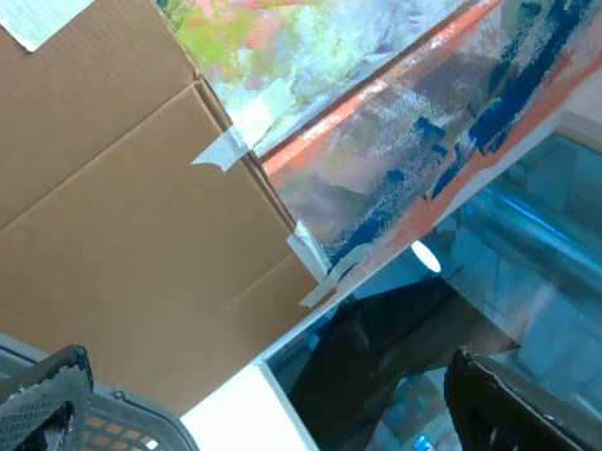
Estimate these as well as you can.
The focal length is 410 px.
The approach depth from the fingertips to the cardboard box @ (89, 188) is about 38.2 centimeters.
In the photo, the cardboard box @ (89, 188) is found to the left of the gripper.
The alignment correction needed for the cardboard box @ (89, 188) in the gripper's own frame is 21.0 centimeters to the left and 10.0 centimeters down.
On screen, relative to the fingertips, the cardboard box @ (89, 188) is higher.
